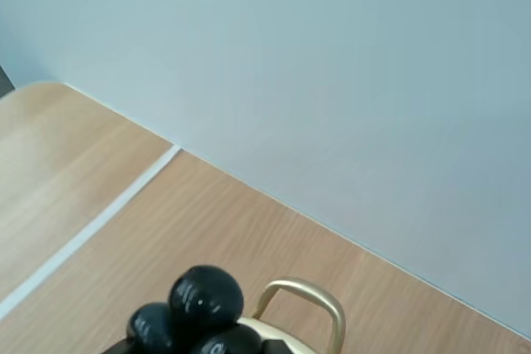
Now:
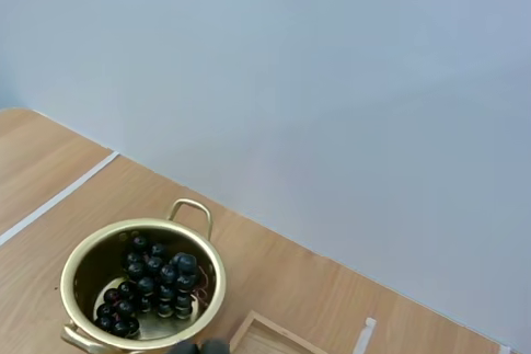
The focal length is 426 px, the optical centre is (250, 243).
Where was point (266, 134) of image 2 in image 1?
[475, 129]
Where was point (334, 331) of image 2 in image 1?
out of view
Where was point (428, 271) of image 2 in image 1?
out of view
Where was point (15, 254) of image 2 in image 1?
[10, 347]
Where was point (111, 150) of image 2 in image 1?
[170, 143]
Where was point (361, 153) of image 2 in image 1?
out of view
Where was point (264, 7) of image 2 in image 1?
out of view
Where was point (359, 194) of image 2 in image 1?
out of view
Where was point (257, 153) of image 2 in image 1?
[442, 168]
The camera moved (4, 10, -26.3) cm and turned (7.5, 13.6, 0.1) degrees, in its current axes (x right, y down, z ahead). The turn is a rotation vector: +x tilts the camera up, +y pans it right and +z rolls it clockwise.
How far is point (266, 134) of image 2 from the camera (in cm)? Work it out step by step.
Same point in image 1: (475, 129)
Lens distortion: small
With the camera's turn undone = (475, 129) rotated by (-7.5, -13.6, -0.1) degrees = (354, 194)
Shift in x = 354 - 266 = 88 px
Pixels from centre = 354 - 250 = 104 px
Depth = (focal length * move right - pixels from centre * move ahead) / shift = (426 * 4 - 104 * (-26.3)) / 88 = (1704 - (-2735.2)) / 88 = 4439.2 / 88 = 50.4 cm
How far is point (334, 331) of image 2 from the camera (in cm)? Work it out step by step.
Same point in image 1: out of view, so can't triangulate
Depth by eye ~ 51.0 cm
